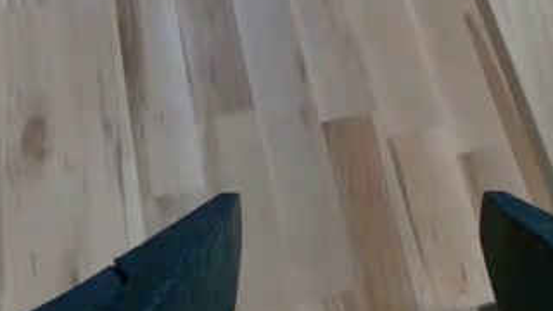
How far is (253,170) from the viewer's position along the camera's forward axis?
0.40m

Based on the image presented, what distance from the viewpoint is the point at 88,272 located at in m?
0.37

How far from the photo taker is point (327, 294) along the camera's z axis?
14.63 inches

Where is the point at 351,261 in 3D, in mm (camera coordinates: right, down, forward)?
(51, 71, 378)

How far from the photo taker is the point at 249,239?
15.03 inches

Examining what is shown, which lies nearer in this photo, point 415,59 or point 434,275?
point 434,275

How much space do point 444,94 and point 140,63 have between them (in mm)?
229

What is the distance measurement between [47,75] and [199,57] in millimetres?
110

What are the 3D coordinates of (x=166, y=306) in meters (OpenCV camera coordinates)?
(-0.013, 0.018, 0.071)

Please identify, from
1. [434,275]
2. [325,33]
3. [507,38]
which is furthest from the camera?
[325,33]

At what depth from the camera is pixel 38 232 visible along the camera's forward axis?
0.38 m

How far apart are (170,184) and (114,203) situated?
0.125ft

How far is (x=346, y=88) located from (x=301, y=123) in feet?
0.14

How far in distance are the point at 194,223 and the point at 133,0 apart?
0.38 metres

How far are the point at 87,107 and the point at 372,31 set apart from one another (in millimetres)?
220

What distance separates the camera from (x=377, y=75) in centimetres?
42.0

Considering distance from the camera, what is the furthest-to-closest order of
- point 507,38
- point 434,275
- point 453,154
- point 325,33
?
point 325,33
point 453,154
point 434,275
point 507,38

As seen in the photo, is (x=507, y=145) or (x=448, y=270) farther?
(x=507, y=145)

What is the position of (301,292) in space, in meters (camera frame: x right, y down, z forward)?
(0.017, 0.089, 0.372)

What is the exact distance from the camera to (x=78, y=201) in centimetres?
38.8

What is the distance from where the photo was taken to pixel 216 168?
0.40 m

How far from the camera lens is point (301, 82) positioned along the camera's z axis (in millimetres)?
417

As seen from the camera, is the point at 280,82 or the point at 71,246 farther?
the point at 280,82
